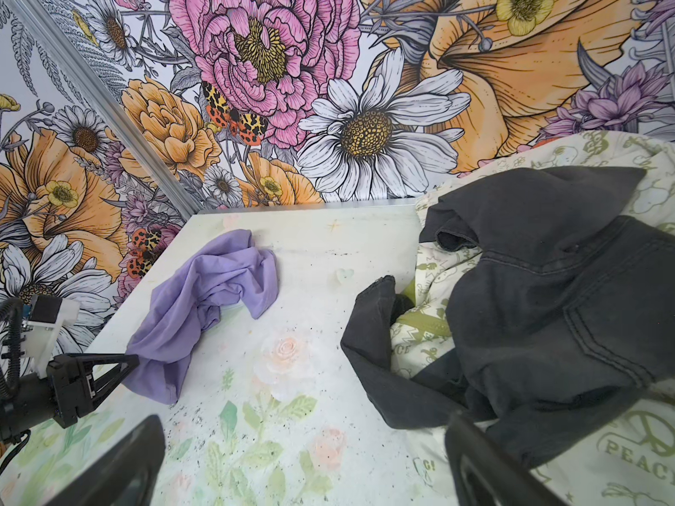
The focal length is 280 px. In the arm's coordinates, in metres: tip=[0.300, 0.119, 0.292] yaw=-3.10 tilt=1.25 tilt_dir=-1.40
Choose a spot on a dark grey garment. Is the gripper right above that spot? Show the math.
Dark grey garment: pixel (565, 306)
Spot straight below the gripper: below the image
Offset right in the image ≈ 0.175 m
Offset up in the image ≈ 0.115 m
Image right, in the arm's axes = (cos(yaw), sin(yaw)) = (cos(-3.10), sin(-3.10)) = (-0.999, -0.042)
Image up, in the arm's axes = (-sin(yaw), cos(yaw)) = (0.042, -0.999)
Move = offset right × image right + offset up × image up = 0.175 × (-0.999, -0.042) + 0.115 × (0.042, -0.999) = (-0.170, -0.122) m
New position = tip + move = (0.300, 0.119) + (-0.170, -0.122) = (0.130, -0.003) m
Length of the move = √((-0.170)² + (-0.122)²) = 0.209 m
Lined up (within 0.02 m)? 0.209 ≥ 0.02, so no
